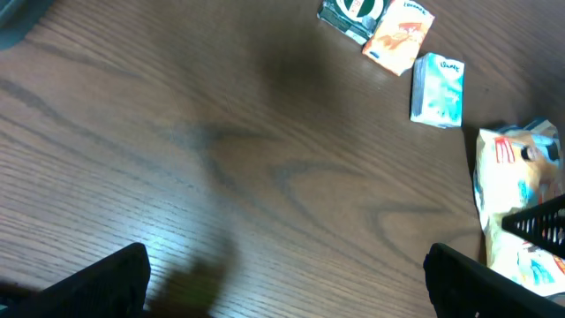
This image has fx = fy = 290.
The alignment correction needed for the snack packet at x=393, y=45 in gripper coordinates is 4.5 in right and 1.9 in up.
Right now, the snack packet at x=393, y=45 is 11.1 in from the gripper tips.
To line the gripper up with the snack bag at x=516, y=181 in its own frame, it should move 10.7 in right and 3.8 in down.
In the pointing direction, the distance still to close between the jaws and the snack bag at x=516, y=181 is 8.5 in.
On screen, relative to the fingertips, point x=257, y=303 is lower.
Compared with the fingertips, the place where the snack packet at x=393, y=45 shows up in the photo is higher.
